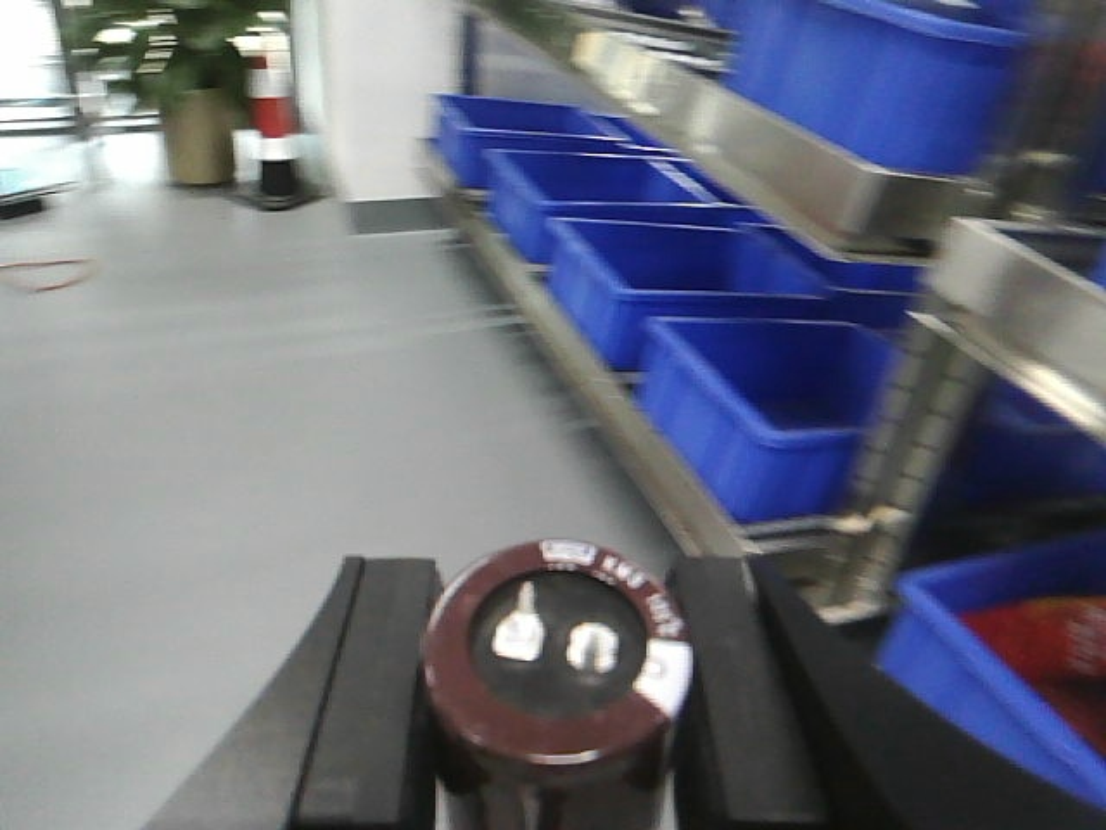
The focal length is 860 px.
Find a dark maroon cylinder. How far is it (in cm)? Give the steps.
Position in the image: (553, 664)
Edge pixels: (424, 684), (690, 684)
Size in pixels = 690 − 424 = 266 px
Actual size ≈ 3.0 cm
Distance = focal length × actual size / size in pixels = 860 × 3.0 / 266 = 9.7 cm
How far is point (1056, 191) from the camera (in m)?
0.856
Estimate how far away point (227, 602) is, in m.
1.467
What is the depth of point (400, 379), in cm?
204.6
